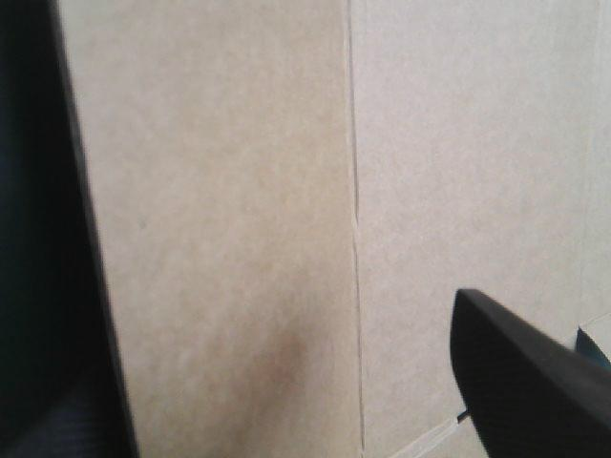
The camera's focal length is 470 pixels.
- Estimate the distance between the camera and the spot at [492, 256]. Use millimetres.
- 222 mm
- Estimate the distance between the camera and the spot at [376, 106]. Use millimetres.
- 157 mm
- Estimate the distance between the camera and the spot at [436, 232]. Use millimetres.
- 192 mm
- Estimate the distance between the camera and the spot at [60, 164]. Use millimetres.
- 101 mm
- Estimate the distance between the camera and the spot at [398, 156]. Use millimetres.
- 168 mm
